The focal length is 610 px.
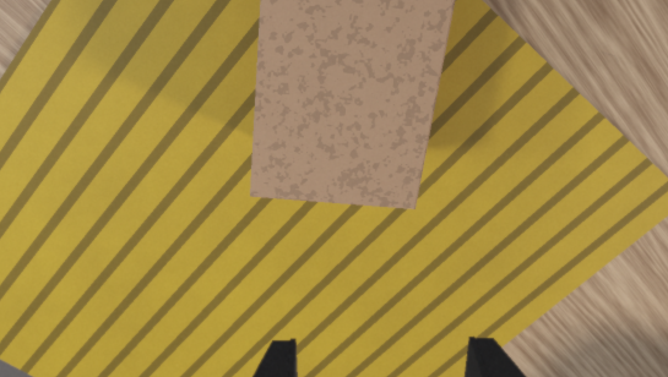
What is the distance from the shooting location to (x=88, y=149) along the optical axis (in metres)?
0.307

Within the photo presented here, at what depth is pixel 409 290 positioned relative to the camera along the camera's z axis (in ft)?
1.169

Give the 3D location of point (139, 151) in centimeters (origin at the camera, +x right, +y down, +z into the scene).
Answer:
(-10.1, -1.9, 30.8)

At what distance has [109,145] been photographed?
30.6 centimetres

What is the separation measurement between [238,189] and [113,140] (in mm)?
69

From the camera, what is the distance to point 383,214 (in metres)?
0.332

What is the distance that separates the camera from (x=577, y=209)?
0.335 meters

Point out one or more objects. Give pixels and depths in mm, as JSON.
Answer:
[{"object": "box", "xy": [348, 65], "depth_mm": 229}]

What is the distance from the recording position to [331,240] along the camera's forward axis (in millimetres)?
338

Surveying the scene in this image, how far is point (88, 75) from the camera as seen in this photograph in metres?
0.288

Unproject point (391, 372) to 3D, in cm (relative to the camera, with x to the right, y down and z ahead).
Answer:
(3.6, 11.6, 38.6)

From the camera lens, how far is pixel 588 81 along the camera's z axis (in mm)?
303
